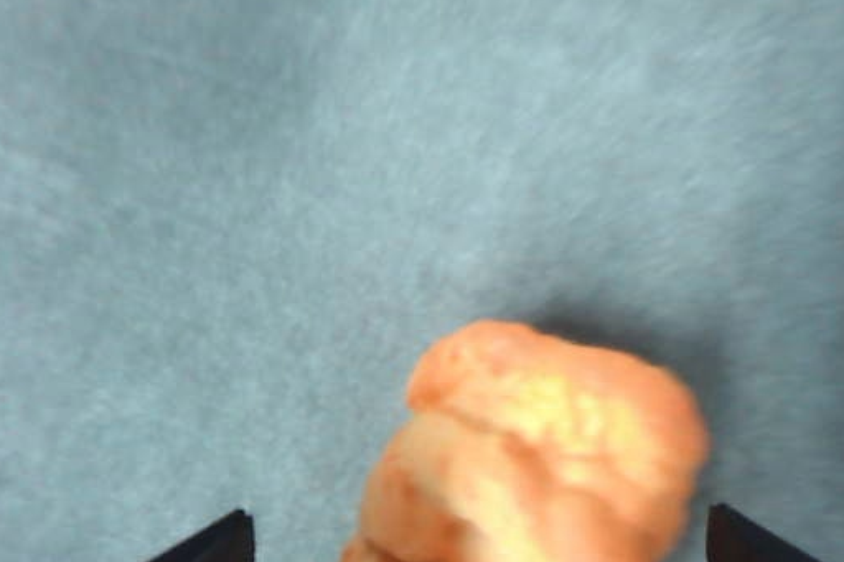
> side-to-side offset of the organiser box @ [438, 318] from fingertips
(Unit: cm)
No organiser box in view, so I can't say.
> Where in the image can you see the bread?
[516, 538]
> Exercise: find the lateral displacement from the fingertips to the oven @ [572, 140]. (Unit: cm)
I'd need a view that shows the oven, and this one doesn't.
